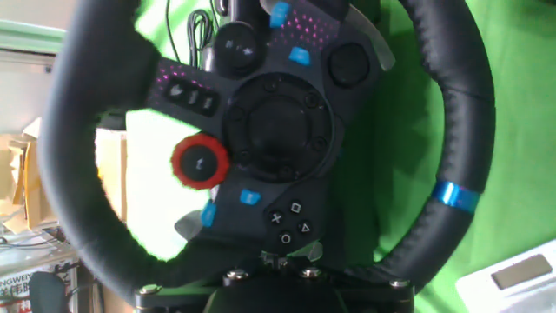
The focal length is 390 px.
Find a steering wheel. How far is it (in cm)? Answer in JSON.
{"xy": [309, 79], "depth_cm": 23.8}
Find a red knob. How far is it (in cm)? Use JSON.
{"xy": [200, 156], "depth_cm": 23.0}
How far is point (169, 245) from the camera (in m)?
0.63
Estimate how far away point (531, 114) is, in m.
0.30
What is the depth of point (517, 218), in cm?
31.7
